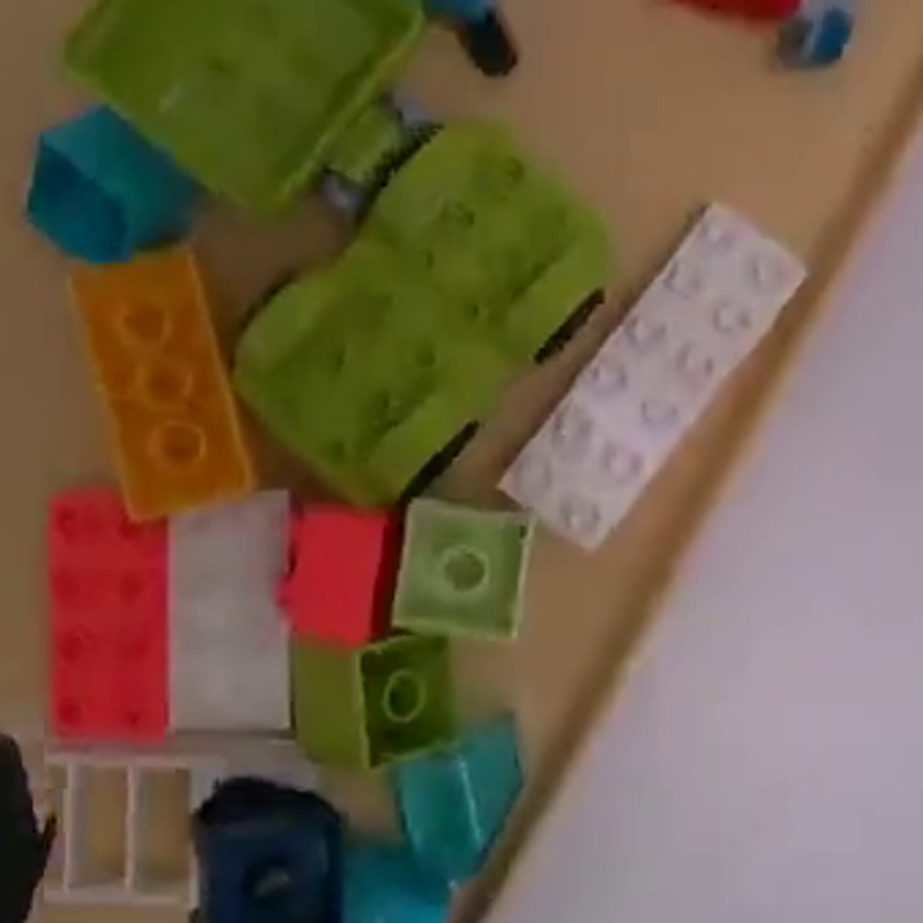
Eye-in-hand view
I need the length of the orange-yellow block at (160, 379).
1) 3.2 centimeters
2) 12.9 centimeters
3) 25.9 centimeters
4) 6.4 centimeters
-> 4) 6.4 centimeters
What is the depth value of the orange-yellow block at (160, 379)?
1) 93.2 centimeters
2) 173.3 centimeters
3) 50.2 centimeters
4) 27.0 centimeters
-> 4) 27.0 centimeters
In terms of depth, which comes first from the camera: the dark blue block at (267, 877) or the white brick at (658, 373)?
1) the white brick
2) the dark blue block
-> 2) the dark blue block
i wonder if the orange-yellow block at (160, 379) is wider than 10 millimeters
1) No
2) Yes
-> 2) Yes
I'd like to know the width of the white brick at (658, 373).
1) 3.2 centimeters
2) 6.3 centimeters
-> 1) 3.2 centimeters
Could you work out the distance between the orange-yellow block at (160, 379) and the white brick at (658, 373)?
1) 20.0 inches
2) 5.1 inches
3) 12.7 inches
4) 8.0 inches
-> 2) 5.1 inches
